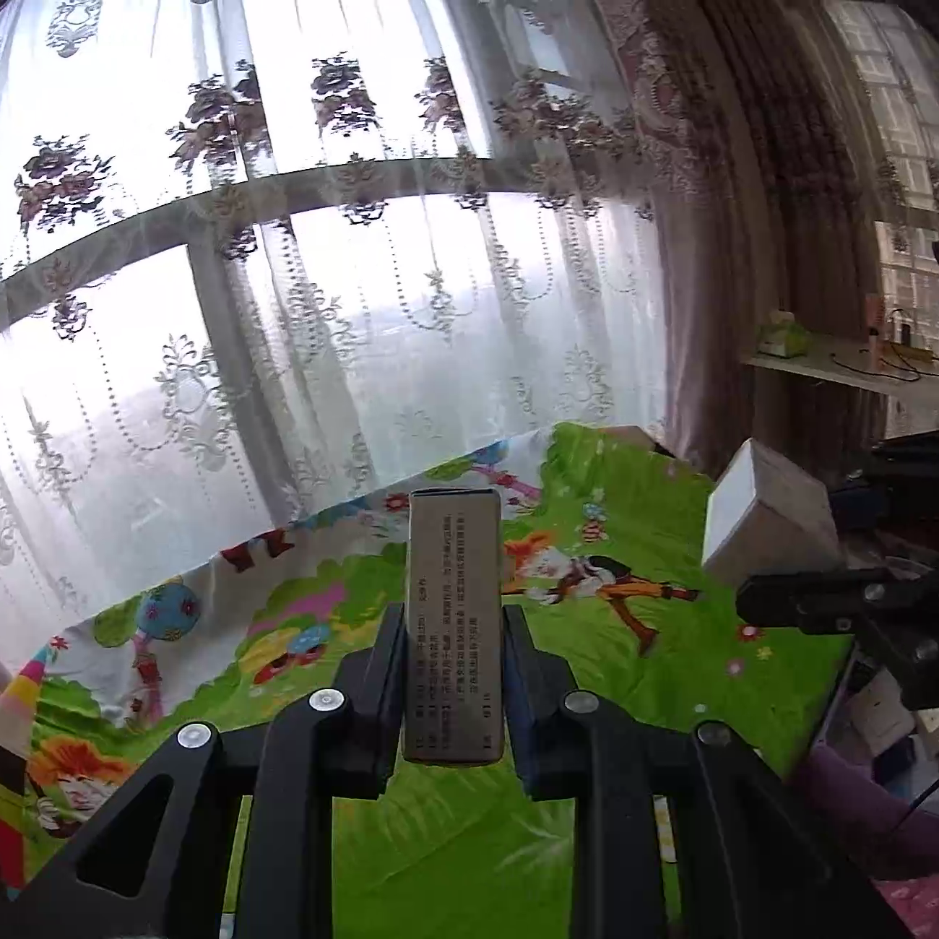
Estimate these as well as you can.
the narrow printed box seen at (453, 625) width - 0.023 m
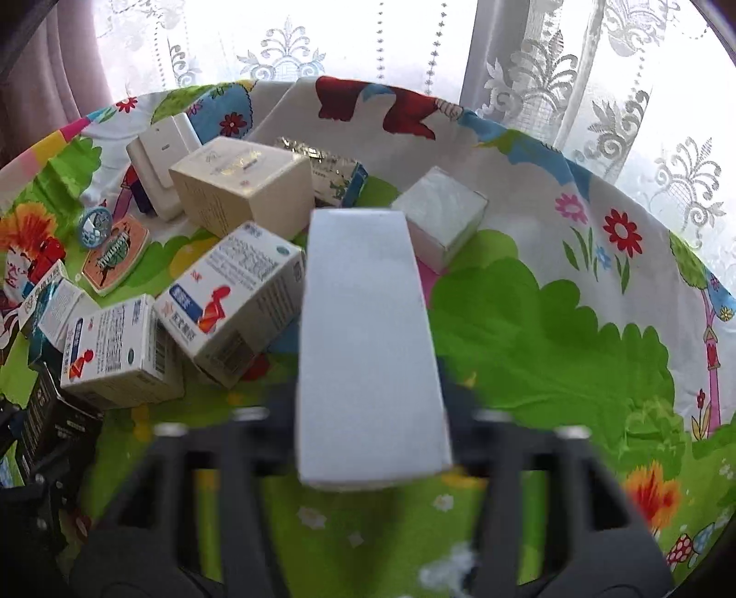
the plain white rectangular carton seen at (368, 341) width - 0.040 m
